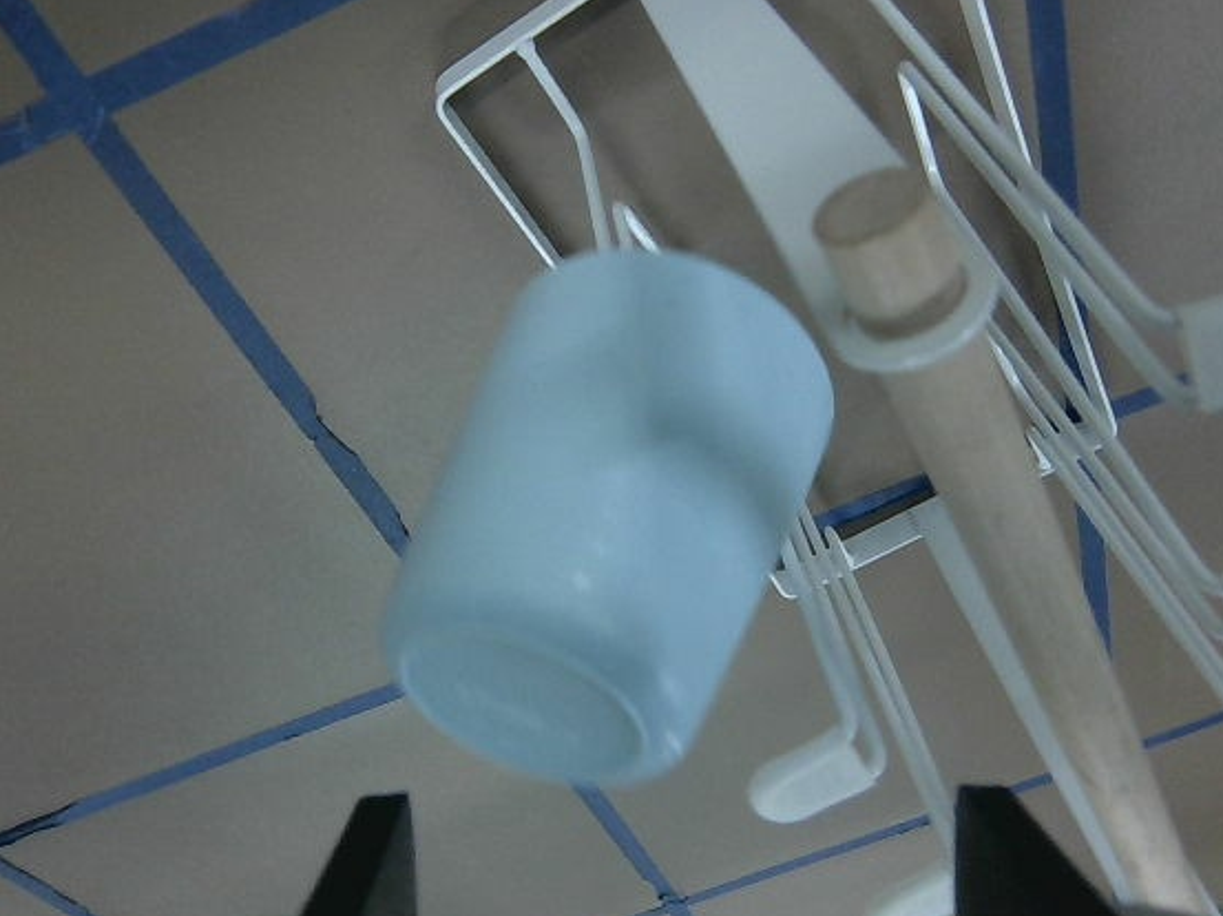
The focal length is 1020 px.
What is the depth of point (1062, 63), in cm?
28.2
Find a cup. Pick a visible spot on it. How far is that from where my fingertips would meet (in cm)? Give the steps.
Where the fingertips would meet: pixel (680, 831), depth ≈ 16.0 cm
Cup: pixel (622, 492), depth ≈ 13.4 cm
Forward = object depth - fingertip depth = 13.4 - 16.0 = -2.6 cm
Right of the fingertips ≈ -0.9 cm
Down from the fingertips ≈ -5.4 cm
Total distance = √(forward² + right² + down²) = √((-2.6)² + (-0.9)² + (-5.4)²) = 6.1 cm
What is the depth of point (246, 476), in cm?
32.9
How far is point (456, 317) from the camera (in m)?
0.30
